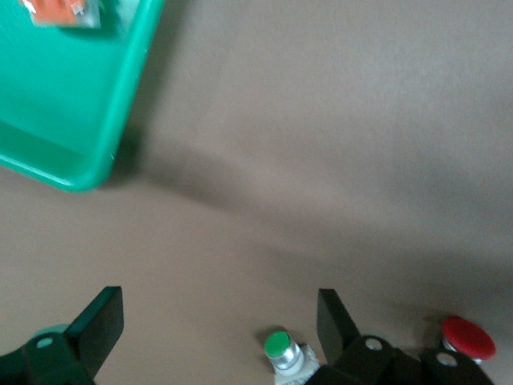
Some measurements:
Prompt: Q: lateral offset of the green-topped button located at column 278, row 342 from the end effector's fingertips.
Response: 1.6 inches right

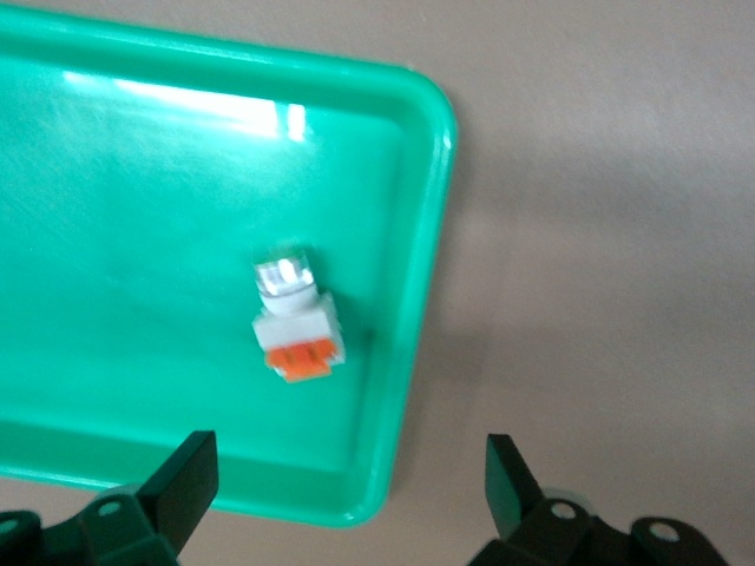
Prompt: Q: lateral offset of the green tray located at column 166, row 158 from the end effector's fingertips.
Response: 3.8 inches left

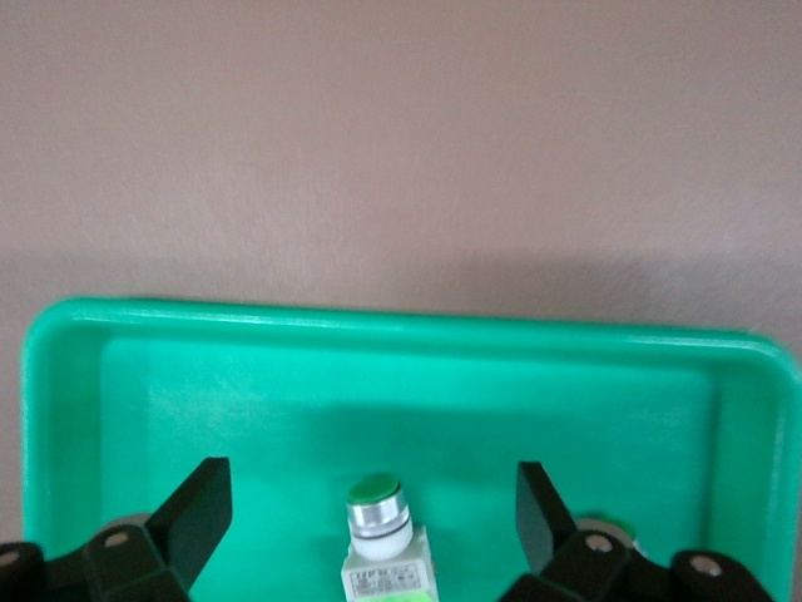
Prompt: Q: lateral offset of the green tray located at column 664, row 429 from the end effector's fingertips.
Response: 5.1 inches right

